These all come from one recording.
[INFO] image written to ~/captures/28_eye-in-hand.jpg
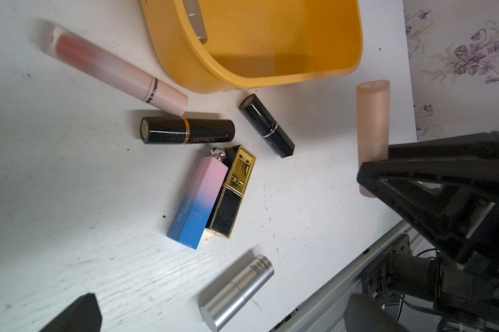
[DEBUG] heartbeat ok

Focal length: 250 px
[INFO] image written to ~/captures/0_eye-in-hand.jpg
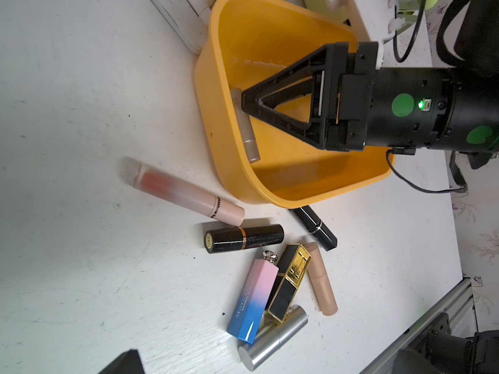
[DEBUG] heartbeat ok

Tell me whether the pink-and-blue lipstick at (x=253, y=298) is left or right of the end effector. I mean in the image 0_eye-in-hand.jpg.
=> Left.
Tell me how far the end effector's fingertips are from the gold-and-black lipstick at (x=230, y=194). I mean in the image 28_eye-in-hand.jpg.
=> Roughly 11.9 centimeters.
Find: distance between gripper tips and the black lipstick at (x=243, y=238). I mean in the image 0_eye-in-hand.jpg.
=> Roughly 14.0 centimeters.
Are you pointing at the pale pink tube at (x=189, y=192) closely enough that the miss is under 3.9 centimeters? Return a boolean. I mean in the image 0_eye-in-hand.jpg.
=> False
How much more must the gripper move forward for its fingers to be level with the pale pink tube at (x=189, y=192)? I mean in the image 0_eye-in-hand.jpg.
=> Roughly 12.9 centimeters.
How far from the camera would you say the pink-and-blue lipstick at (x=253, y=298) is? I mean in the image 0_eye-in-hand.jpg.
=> Roughly 22.8 centimeters.
